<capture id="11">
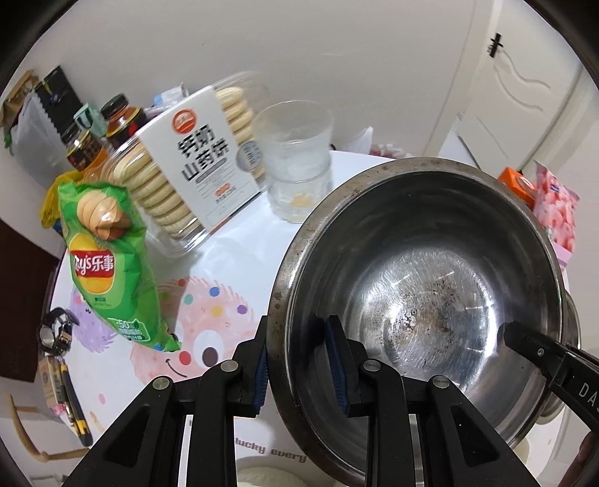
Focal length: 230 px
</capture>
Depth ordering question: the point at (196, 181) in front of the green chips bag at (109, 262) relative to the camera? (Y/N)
N.
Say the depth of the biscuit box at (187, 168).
Around 7.6 inches.
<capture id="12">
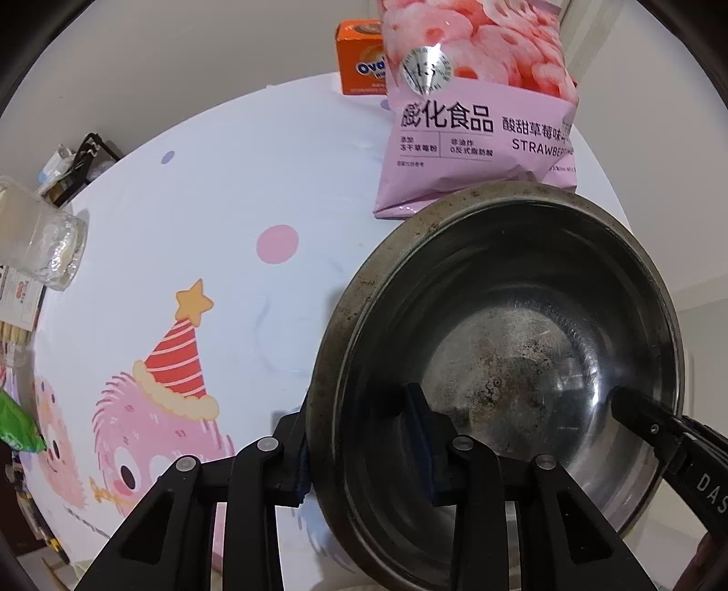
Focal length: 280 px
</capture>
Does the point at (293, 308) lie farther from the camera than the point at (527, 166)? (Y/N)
Y.
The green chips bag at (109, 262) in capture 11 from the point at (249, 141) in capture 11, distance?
Around 7.5 inches.
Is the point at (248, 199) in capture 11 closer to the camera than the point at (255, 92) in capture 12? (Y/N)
N.
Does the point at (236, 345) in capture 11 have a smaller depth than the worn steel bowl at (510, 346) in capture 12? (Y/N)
N.
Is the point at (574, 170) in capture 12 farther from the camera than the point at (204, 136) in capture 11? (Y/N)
N.
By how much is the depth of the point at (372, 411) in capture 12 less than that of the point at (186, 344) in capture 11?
4.6 inches.
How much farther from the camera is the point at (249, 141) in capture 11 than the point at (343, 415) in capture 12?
5.7 inches.
